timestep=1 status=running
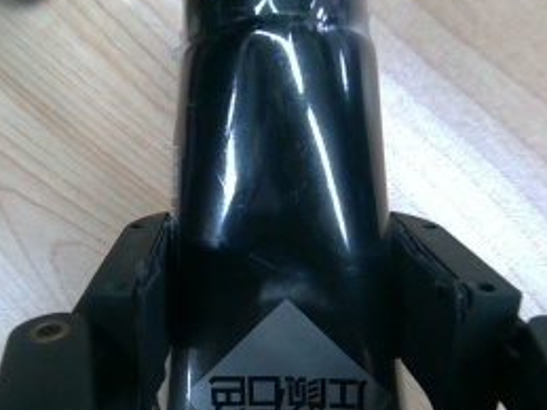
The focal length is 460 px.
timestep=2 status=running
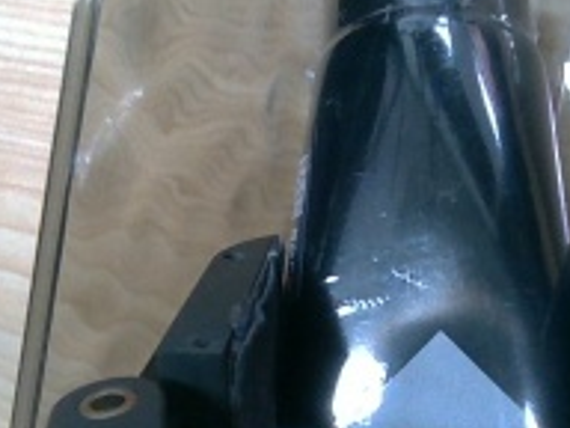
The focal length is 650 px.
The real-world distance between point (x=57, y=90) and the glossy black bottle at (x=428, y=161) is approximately 14.8 centimetres.
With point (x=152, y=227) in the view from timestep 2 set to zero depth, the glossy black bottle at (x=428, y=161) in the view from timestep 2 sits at -2.1 centimetres.
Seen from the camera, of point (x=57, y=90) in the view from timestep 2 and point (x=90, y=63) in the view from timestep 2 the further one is point (x=57, y=90) in the view from timestep 2.
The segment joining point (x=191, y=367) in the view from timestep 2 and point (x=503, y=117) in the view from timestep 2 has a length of 5.4 centimetres.
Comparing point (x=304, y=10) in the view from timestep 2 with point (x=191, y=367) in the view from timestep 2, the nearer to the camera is point (x=191, y=367) in the view from timestep 2.
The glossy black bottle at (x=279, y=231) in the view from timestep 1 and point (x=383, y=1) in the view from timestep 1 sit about 9.8 centimetres from each other.
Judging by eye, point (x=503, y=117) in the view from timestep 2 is 8.9 centimetres from the camera.
